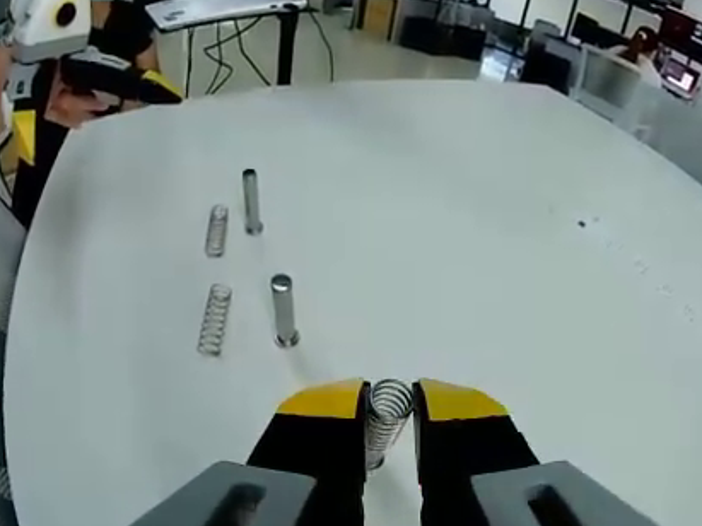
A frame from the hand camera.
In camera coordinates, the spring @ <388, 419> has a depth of 11.1 centimeters.
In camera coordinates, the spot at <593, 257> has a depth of 36.1 centimeters.
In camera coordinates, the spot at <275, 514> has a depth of 5.4 centimeters.
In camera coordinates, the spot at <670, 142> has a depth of 68.0 centimeters.
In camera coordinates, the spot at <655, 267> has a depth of 36.4 centimeters.
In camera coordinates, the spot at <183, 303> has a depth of 25.2 centimeters.
